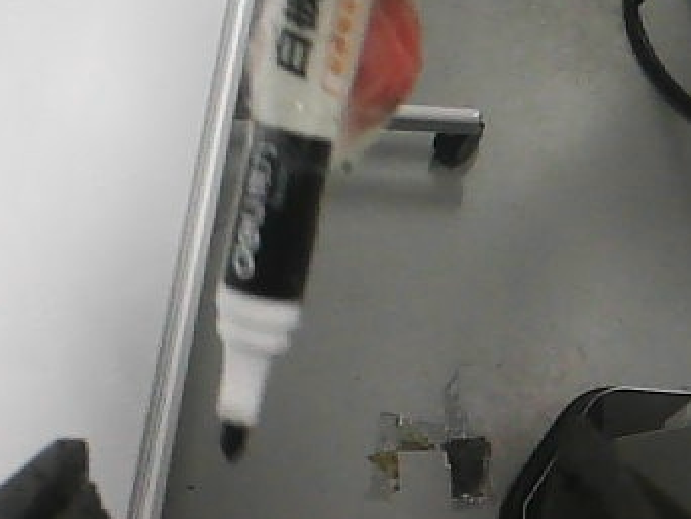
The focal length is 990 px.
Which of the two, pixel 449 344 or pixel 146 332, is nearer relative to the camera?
pixel 146 332

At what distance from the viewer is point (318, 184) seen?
6.52 inches

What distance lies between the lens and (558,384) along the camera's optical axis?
1.149 meters

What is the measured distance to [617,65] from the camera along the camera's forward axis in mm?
1332

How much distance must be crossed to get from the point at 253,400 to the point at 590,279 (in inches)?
42.46

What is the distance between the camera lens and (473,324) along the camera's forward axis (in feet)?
3.886

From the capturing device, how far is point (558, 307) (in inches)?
46.92

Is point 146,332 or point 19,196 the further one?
point 146,332

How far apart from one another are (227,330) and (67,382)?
260 millimetres

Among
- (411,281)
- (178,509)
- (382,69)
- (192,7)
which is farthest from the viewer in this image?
(411,281)

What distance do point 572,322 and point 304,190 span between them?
106.1 cm

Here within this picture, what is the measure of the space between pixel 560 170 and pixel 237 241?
114.9 cm

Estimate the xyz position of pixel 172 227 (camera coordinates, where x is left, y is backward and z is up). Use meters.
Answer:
(0.082, -0.472, 0.015)

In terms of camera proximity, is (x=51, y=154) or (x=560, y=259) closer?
(x=51, y=154)

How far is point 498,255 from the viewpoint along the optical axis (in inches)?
48.16

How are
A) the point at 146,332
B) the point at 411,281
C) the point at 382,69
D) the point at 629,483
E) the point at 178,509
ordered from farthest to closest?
the point at 411,281 → the point at 178,509 → the point at 146,332 → the point at 382,69 → the point at 629,483

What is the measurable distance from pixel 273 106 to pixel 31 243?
26.9 cm

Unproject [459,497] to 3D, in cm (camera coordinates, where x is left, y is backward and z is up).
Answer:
(-12.7, -109.6, -26.5)

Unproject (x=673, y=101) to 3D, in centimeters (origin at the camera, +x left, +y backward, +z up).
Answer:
(-42.6, -130.3, 20.4)

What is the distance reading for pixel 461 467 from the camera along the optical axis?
1.108m

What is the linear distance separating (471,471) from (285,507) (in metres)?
0.212

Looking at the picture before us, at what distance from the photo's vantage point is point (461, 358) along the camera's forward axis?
1.166m

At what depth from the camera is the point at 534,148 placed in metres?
1.286
